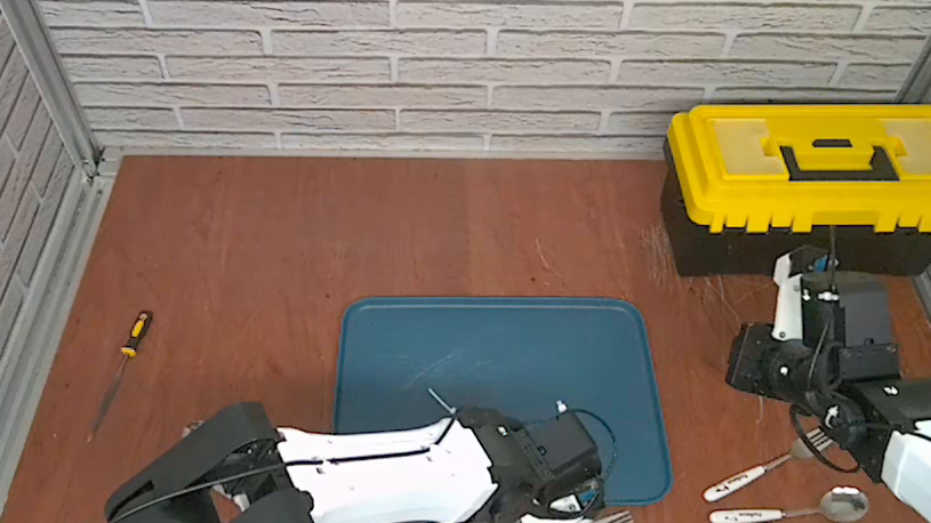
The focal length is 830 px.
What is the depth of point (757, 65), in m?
1.14
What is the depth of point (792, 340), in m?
0.78
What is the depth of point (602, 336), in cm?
105.5
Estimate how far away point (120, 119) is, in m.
1.22
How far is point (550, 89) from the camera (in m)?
1.18
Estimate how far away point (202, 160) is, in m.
1.24
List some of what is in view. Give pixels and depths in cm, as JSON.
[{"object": "white handled fork", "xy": [714, 492], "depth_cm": 90.2}, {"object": "yellow black handled file", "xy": [138, 330], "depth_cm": 103.1}, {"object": "yellow black toolbox", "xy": [746, 187], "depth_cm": 97.2}]
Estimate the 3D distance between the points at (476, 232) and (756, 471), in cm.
46.2
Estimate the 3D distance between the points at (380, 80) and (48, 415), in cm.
60.3
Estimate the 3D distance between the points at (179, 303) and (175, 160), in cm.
26.4
